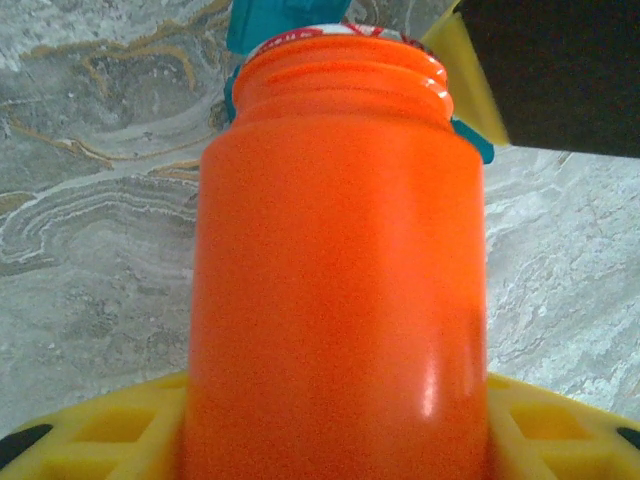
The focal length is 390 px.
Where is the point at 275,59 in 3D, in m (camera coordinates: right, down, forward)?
(-0.008, -0.029, 0.064)

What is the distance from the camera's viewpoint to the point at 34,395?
0.353ft

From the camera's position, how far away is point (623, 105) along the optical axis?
77 millimetres

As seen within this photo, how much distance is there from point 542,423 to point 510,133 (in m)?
0.066

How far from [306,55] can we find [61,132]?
0.085 m

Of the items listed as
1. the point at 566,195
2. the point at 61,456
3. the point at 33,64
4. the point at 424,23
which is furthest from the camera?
the point at 566,195

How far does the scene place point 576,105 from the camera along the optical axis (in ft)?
0.269

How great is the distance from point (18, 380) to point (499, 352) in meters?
0.172

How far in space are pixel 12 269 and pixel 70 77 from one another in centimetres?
5.5

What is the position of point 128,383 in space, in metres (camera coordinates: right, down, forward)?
(-0.059, 0.043, 0.116)

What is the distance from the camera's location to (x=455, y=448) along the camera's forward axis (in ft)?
0.187

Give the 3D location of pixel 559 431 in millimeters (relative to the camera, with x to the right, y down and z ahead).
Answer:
(39, 32, 64)

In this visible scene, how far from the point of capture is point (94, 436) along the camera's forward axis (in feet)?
0.206

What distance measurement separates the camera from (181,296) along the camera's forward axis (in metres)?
0.121

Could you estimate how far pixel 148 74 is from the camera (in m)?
0.116

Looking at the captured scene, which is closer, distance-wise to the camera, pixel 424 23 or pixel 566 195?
pixel 424 23

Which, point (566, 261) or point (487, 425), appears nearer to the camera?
point (487, 425)

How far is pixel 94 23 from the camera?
11.1 centimetres

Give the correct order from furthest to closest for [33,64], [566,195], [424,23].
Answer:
[566,195], [424,23], [33,64]

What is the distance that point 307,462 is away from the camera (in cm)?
5.3

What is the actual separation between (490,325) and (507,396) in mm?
105

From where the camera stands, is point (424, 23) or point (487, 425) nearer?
point (487, 425)

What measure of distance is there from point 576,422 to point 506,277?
0.116 m
